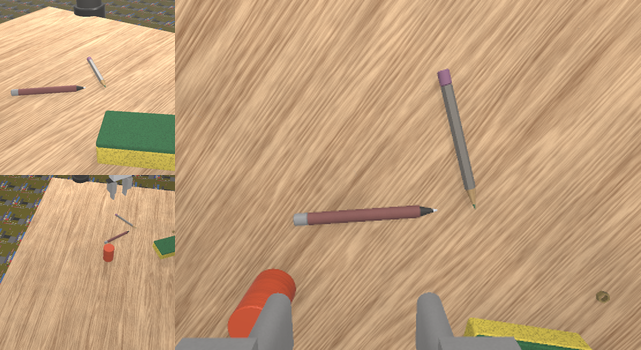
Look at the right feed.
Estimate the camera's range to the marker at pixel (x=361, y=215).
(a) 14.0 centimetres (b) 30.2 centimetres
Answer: b
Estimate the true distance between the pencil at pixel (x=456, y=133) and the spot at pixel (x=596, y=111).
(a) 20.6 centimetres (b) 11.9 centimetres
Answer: b
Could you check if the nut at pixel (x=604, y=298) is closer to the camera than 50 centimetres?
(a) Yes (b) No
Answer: a
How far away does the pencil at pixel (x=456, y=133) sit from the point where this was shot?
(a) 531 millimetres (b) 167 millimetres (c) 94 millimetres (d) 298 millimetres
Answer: d
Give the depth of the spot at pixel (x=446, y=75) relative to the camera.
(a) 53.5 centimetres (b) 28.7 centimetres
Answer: b
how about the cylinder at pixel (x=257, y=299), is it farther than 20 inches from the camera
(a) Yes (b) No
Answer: b
